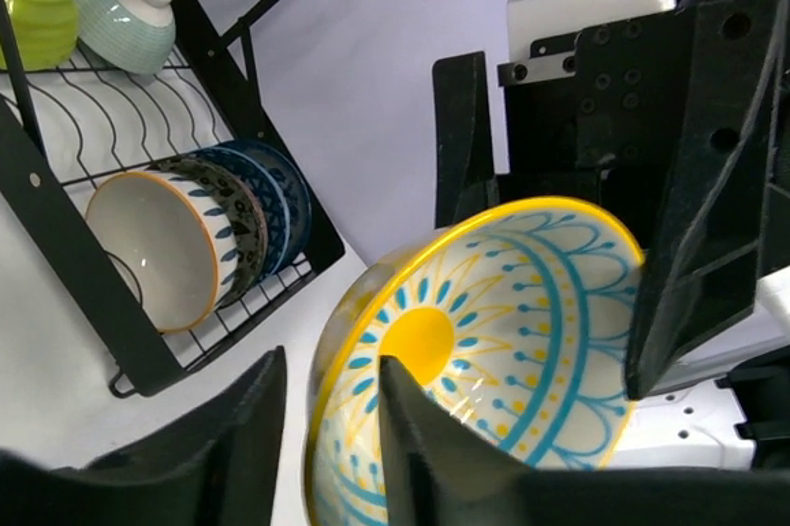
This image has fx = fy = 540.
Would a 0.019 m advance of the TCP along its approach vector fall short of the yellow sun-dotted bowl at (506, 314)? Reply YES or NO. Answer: YES
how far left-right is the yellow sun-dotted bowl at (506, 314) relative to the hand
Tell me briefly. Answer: Estimate: 0.057 m right.
